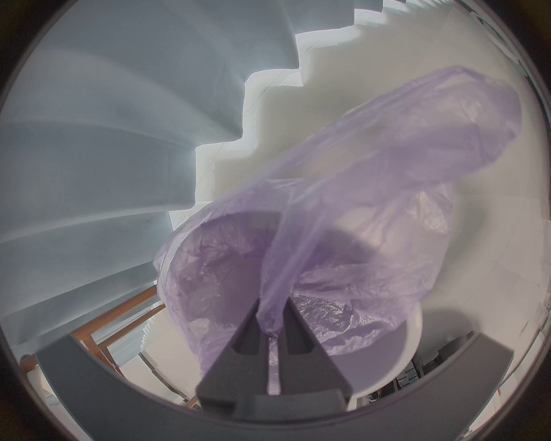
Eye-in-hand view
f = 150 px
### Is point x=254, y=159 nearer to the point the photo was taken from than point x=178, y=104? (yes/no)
no

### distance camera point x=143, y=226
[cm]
31.7

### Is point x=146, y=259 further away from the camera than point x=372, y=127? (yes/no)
yes

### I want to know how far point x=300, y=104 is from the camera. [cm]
28.1

